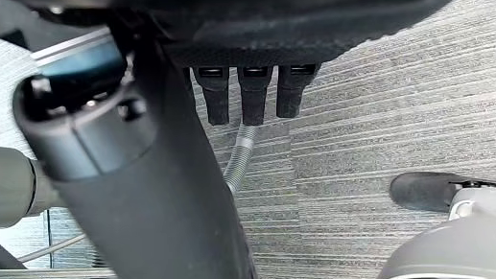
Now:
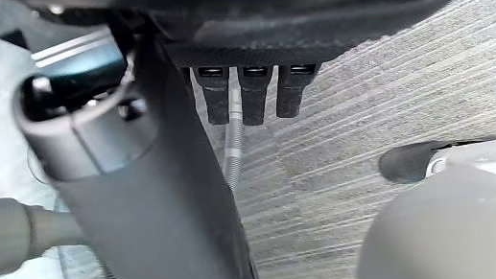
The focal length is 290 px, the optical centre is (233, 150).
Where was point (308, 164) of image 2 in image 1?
[317, 169]
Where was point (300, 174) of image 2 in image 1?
[307, 177]
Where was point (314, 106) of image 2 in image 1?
[336, 112]
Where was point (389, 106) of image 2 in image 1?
[414, 129]
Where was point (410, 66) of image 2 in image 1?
[446, 93]
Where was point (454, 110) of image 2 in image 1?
[480, 147]
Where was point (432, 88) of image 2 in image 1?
[463, 120]
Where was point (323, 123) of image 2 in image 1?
[343, 131]
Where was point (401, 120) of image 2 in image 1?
[424, 145]
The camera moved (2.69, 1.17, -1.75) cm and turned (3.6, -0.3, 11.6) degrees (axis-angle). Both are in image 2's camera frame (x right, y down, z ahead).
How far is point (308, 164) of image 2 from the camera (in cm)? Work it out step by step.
Same point in image 1: (317, 169)
Lens distortion: small
With the camera's turn undone = (317, 169) rotated by (-3.6, 0.3, -11.6) degrees = (323, 170)
Shift in x = 323 − 308 = 15 px
Pixels from centre = 323 − 233 = 90 px
Depth = (focal length × move right − pixels from centre × move ahead) / shift = (290 × 2.69 − 90 × (-1.75)) / 15 = (780.1 − (-157.5)) / 15 = 937.6 / 15 = 62.5 cm
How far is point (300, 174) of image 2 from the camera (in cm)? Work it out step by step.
Same point in image 1: (307, 177)
Lens distortion: small
With the camera's turn undone = (307, 177) rotated by (-3.6, 0.3, -11.6) degrees = (315, 180)
Shift in x = 315 − 300 = 15 px
Pixels from centre = 315 − 233 = 82 px
Depth = (focal length × move right − pixels from centre × move ahead) / shift = (290 × 2.69 − 82 × (-1.75)) / 15 = (780.1 − (-143.5)) / 15 = 923.6 / 15 = 61.6 cm
